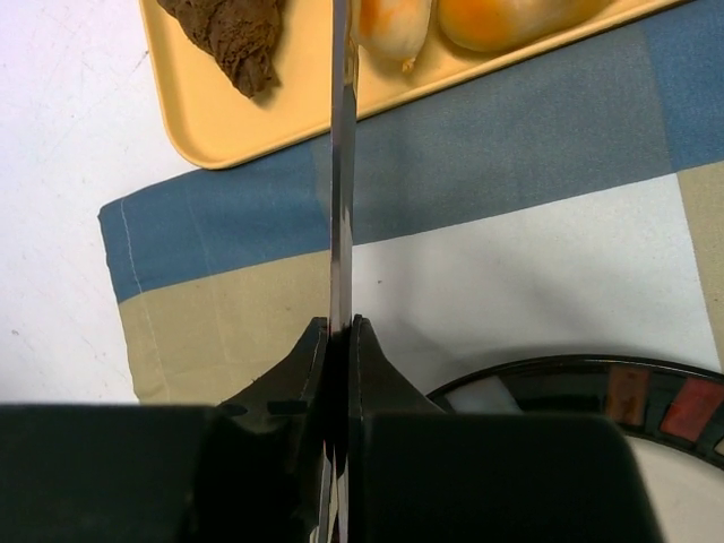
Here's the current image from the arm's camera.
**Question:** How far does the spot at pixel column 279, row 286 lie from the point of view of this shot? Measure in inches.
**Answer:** approximately 8.9 inches

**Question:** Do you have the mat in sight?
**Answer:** yes

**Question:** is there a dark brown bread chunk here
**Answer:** yes

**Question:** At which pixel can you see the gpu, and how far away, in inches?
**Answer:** The camera can't see the gpu from here.

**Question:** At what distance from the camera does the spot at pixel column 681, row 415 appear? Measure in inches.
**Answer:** approximately 5.9 inches

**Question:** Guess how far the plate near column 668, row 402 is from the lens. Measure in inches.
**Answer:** approximately 5.9 inches

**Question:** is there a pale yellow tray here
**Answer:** yes

